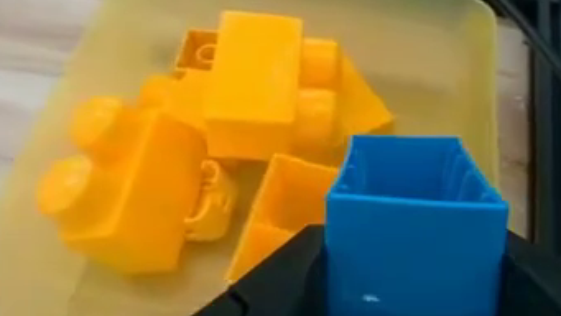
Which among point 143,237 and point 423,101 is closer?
point 143,237

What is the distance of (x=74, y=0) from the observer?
1.202 ft

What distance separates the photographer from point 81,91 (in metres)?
0.249

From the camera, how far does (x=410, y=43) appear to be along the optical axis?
27.8 centimetres

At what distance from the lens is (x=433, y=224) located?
0.290 ft

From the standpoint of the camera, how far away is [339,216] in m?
0.092

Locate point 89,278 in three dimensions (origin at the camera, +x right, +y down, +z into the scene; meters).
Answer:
(-0.087, 0.056, 0.263)

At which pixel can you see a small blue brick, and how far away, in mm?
[415,254], 90 mm

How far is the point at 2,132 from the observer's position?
0.312 m

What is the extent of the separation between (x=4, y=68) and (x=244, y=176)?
0.169m

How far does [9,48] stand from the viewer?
0.345 m

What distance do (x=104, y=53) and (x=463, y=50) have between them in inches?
7.02

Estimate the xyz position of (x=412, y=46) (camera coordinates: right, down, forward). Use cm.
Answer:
(7.0, -5.9, 27.9)

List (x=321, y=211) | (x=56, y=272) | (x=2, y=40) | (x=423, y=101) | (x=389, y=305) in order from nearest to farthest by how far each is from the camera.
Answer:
(x=389, y=305)
(x=321, y=211)
(x=56, y=272)
(x=423, y=101)
(x=2, y=40)

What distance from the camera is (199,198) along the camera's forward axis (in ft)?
0.845

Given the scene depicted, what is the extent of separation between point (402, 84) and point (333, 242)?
0.221 metres

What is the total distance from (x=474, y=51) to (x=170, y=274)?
18.8 cm

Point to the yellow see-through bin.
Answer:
[30,254]

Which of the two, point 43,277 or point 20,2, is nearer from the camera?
point 43,277
